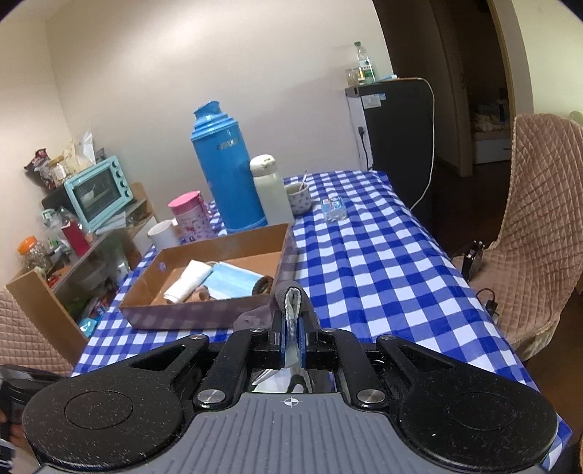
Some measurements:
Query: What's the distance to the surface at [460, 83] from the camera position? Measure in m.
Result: 1.875 m
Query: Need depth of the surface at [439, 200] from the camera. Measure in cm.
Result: 207.7 cm
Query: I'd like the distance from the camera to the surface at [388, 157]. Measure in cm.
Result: 99.8 cm
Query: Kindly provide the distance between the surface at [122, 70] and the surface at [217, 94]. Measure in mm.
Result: 617 mm
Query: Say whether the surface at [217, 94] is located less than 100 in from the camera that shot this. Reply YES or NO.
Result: YES
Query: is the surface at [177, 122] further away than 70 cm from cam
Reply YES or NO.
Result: YES
